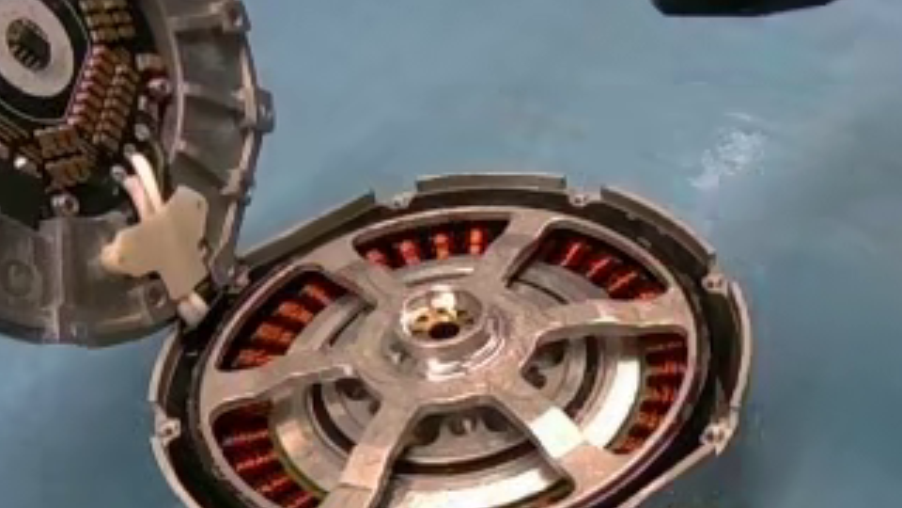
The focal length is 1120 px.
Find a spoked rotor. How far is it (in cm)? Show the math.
Pixel: (435, 388)
Endpoints: (195, 421), (706, 333)
Span in pixels = sqrt((706 - 195)^2 + (421 - 333)^2) = 519 px
True span: about 7.7 cm
Distance = focal length * true span / span in pixels = 1120 * 7.7 / 519 = 16.6 cm
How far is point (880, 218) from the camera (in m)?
0.24
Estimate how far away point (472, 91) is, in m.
0.27
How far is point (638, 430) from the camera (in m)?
0.16
